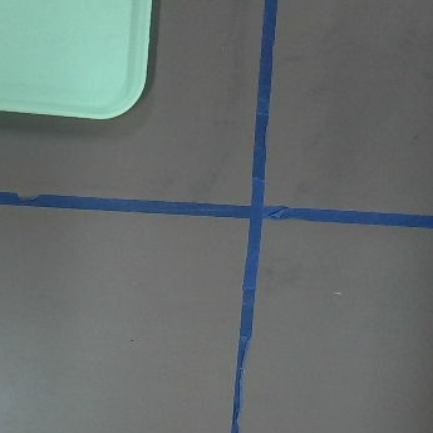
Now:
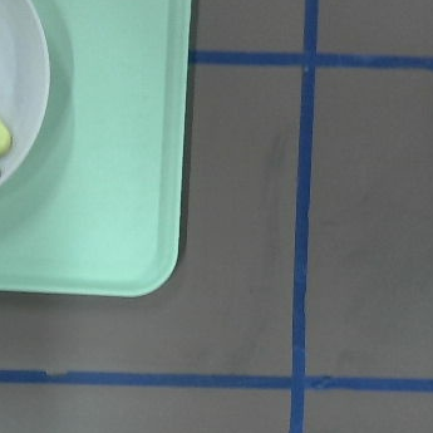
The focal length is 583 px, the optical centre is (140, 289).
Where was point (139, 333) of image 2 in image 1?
[108, 159]
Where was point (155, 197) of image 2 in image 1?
[125, 25]
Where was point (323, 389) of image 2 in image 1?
[279, 219]
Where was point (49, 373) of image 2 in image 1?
[21, 195]
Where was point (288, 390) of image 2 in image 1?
[246, 219]
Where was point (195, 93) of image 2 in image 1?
out of view
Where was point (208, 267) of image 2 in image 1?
[175, 97]
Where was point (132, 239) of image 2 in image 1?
[102, 66]
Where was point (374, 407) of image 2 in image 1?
[326, 238]
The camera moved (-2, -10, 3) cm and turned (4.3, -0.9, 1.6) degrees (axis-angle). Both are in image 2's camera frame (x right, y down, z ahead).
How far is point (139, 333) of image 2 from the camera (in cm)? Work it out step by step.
Match in image 1: (108, 159)
Lens distortion: small
Without the rotation = (108, 159) rotated by (-4.3, 0.9, -1.6) degrees = (115, 205)
Disparity in y = 205 - 333 = -128 px
Pixels from centre = 205 - 289 = -84 px
Depth = (focal length × move down - pixels from centre × move ahead) / disparity = (583 × (-10) - (-84) × 3) / (-128) = (-5830 - (-252)) / (-128) = -5578 / (-128) = 43.6 cm
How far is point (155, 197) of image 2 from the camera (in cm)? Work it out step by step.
Match in image 1: (125, 25)
Lens distortion: small
Without the rotation = (125, 25) rotated by (-4.3, 0.9, -1.6) degrees = (128, 77)
Disparity in y = 77 - 197 = -120 px
Pixels from centre = 77 - 289 = -212 px
Depth = (focal length × move down - pixels from centre × move ahead) / disparity = (583 × (-10) - (-212) × 3) / (-120) = (-5830 - (-636)) / (-120) = -5194 / (-120) = 43.3 cm
